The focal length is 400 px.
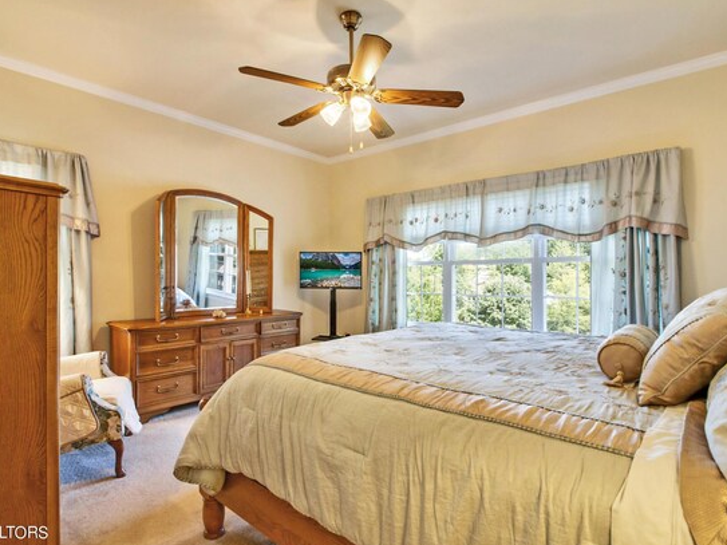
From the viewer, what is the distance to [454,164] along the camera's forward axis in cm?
412

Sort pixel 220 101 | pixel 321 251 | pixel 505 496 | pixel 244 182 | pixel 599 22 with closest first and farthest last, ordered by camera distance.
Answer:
pixel 505 496
pixel 599 22
pixel 220 101
pixel 244 182
pixel 321 251

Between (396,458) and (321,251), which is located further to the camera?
(321,251)

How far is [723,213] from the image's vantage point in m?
2.84

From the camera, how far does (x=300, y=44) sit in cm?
262

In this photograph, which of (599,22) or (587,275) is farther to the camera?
(587,275)

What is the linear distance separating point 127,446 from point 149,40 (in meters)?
2.76

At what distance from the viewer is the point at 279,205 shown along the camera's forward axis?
4654 millimetres

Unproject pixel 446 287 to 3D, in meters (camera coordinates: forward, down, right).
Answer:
(4.26, 0.16, 0.88)

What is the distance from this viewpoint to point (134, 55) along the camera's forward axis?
2.76 m

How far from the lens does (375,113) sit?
2563 millimetres

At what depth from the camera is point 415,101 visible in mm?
2391

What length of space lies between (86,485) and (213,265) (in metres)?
2.07

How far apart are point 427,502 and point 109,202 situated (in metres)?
3.46

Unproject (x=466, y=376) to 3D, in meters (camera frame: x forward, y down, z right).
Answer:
(1.51, 0.39, 0.39)

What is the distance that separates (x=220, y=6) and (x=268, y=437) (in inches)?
90.4

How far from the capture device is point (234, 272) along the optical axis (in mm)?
4046

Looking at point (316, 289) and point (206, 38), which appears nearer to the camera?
point (206, 38)

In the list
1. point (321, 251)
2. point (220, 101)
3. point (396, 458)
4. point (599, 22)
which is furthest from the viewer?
point (321, 251)

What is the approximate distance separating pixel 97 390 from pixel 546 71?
384 cm

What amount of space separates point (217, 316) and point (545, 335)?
2790 millimetres

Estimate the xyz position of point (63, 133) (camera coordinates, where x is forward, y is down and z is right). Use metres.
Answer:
(3.08, -1.09, -2.36)

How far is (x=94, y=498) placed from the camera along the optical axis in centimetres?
213
